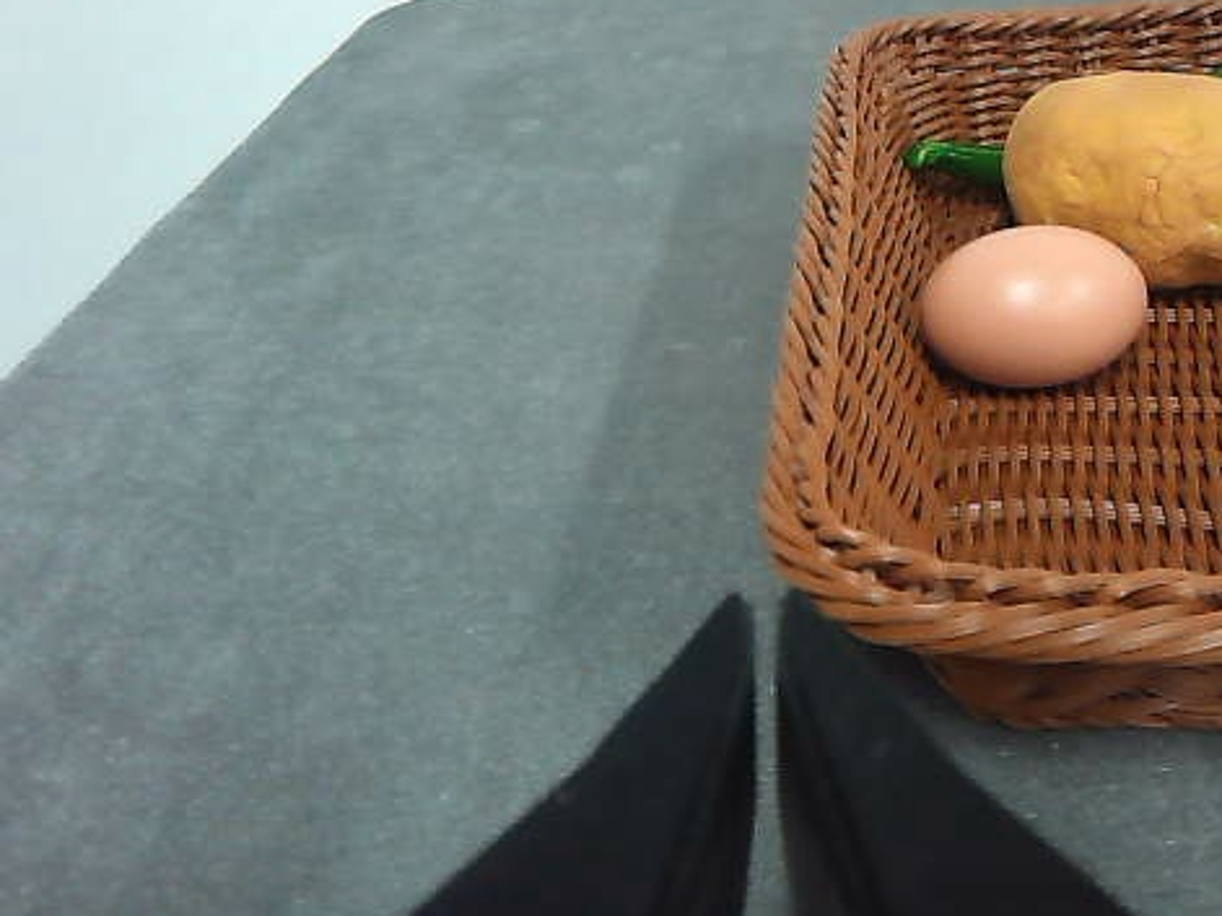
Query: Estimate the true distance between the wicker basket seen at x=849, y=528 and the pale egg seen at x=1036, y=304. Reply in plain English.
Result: Somewhere around 4.5 inches.
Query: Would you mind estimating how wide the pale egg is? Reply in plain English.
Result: Around 2.4 inches, I'd say.
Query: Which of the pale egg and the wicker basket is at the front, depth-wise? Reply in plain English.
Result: That would be the wicker basket.
